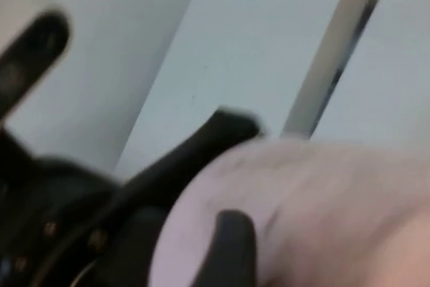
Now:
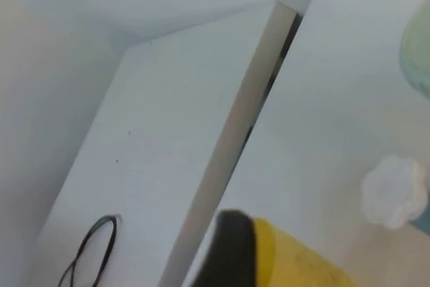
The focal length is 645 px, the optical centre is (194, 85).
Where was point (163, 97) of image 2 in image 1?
[245, 28]
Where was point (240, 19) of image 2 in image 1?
out of view
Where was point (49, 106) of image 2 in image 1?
[124, 39]
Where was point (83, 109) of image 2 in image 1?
[158, 42]
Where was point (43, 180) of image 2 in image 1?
[119, 114]
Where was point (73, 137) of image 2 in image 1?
[148, 71]
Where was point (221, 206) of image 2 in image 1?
[316, 143]
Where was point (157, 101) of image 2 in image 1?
[238, 33]
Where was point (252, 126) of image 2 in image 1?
[347, 57]
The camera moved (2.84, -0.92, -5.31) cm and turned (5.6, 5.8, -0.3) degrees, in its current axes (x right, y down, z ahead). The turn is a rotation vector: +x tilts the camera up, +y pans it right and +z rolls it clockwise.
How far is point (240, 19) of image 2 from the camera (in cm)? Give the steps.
Same point in image 1: out of view, so can't triangulate
Depth ≈ 93.7 cm
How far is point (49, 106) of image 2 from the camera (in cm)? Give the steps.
Same point in image 1: (124, 39)
Lens distortion: small
With the camera's turn undone = (124, 39) rotated by (-5.6, -5.8, 0.3) degrees = (57, 101)
Shift in x = 57 - 49 = 8 px, too small to triangulate
Depth ≈ 142.0 cm
